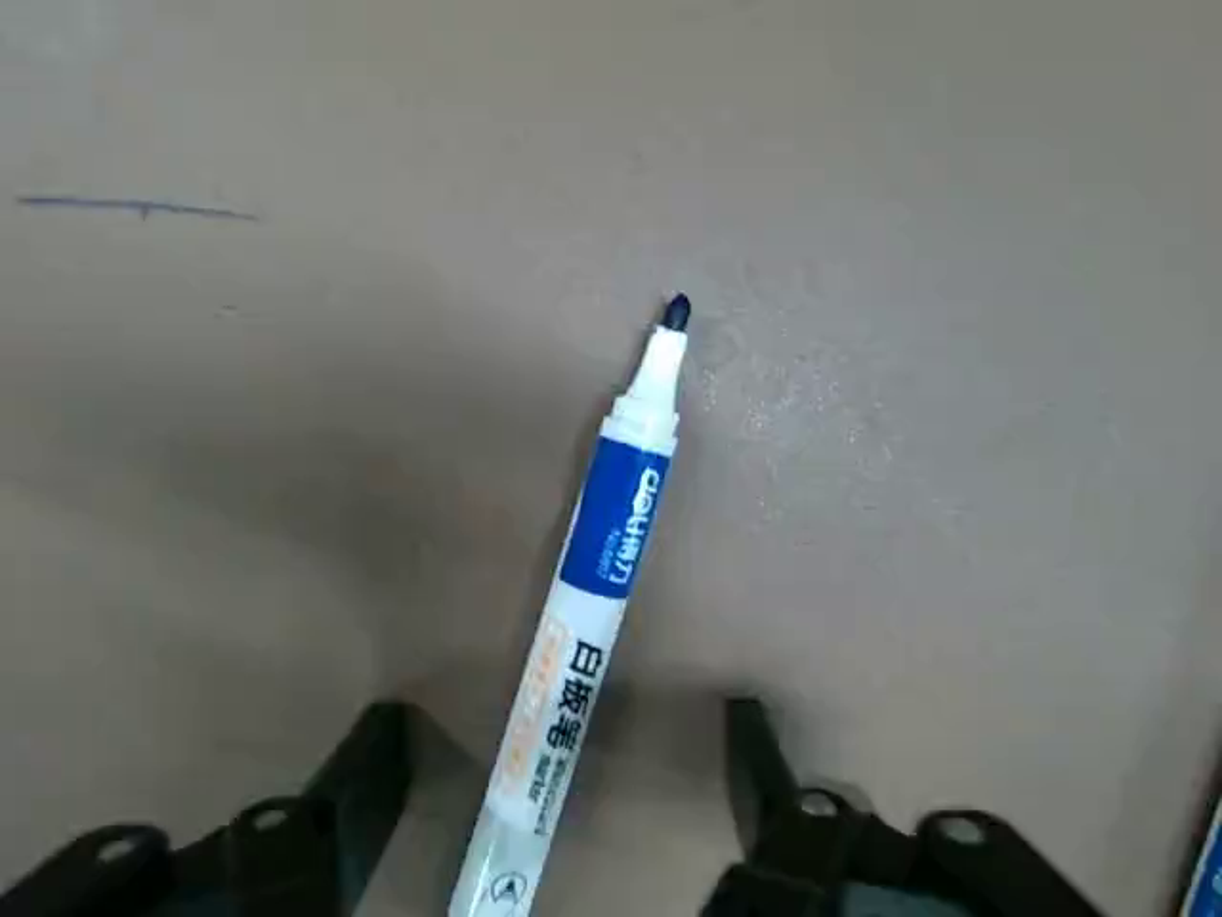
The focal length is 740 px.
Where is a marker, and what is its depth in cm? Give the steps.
Location: (613, 516)
Edges: (546, 599), (619, 622)
Size in pixels = √((619 - 546)² + (622 - 599)²) = 77 px
Actual size ≈ 1.5 cm
Depth = focal length × actual size / size in pixels = 740 × 1.5 / 77 = 14.4 cm
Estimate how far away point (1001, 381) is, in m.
0.151
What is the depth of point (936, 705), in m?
0.154
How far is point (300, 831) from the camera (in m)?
0.100
